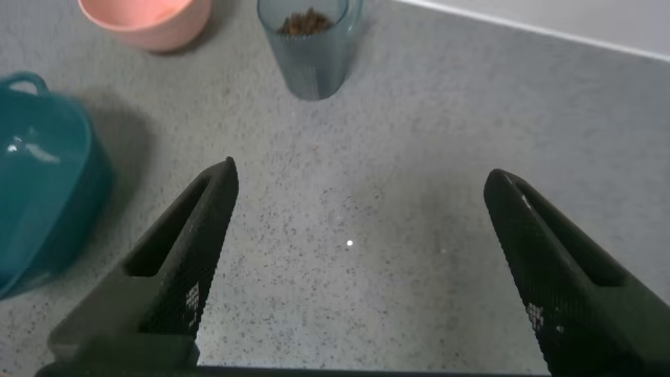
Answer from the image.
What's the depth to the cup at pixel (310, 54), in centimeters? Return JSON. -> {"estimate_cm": 31.9}
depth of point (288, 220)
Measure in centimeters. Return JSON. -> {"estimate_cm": 35.2}
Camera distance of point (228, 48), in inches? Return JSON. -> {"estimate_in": 17.0}
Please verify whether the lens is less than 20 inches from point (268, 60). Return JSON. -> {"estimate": true}
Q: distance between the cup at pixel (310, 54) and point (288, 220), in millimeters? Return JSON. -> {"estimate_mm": 163}
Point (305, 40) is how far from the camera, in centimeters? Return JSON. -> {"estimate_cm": 29.9}
